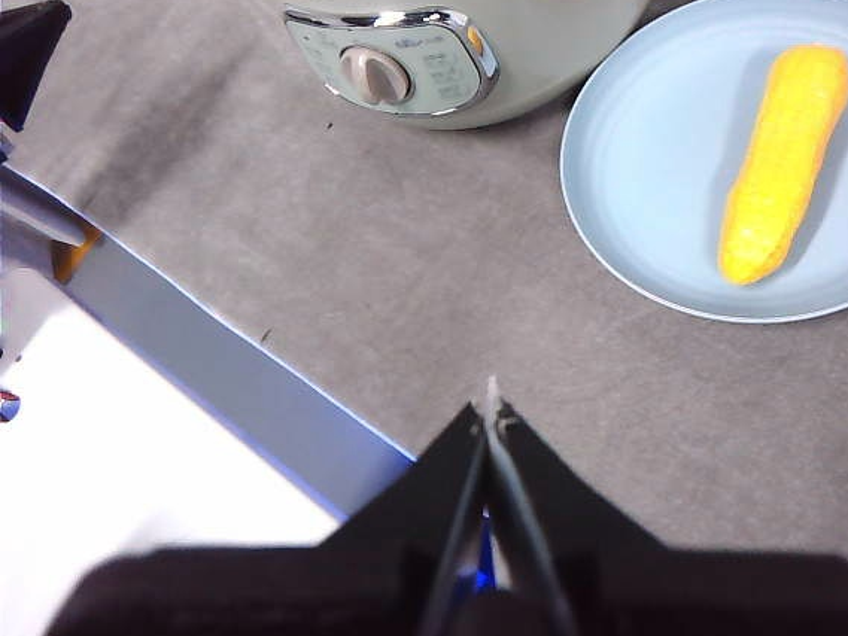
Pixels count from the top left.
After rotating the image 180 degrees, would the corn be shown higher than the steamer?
yes
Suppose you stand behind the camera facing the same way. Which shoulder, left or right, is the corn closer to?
right
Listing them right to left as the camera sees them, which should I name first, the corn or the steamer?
the corn
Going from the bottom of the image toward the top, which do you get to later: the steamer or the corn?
the steamer
